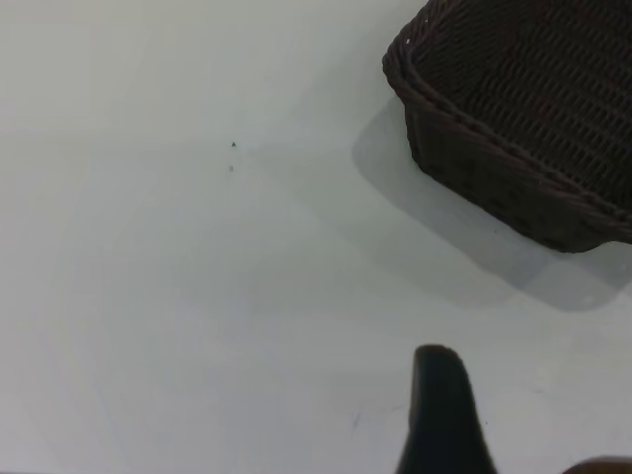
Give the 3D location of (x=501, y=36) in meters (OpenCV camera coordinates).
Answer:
(0.147, -0.160, 0.564)

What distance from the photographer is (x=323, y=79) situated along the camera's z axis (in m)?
0.575

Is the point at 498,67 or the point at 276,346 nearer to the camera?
the point at 276,346

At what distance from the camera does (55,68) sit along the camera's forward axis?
1.897 feet

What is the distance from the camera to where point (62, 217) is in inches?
19.79

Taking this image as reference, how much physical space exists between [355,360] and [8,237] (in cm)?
25.4

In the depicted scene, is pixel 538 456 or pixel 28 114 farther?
pixel 28 114

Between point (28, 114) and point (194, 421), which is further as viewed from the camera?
point (28, 114)

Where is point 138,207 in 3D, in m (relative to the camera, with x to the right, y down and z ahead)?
(-0.127, -0.022, 0.508)

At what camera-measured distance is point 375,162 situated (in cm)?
53.4

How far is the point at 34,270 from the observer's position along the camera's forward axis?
18.90 inches

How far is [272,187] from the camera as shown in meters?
0.520

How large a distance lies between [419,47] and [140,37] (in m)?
0.258

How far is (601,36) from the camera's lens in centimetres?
57.8

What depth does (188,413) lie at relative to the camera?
0.432 meters

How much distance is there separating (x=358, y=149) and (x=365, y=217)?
6.2cm

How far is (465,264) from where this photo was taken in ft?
1.609

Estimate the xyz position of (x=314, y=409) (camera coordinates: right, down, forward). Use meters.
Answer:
(-0.001, 0.106, 0.434)

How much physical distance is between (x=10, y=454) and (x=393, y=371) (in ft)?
0.765

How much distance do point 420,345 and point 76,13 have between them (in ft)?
1.344

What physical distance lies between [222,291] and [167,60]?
0.221 m
